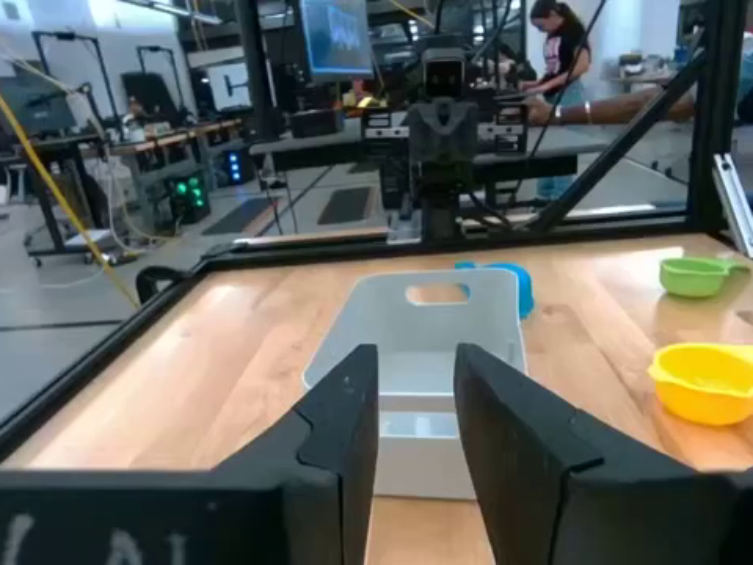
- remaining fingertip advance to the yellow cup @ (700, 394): 186 millimetres.
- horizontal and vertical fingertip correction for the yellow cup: Right by 202 millimetres / down by 120 millimetres.
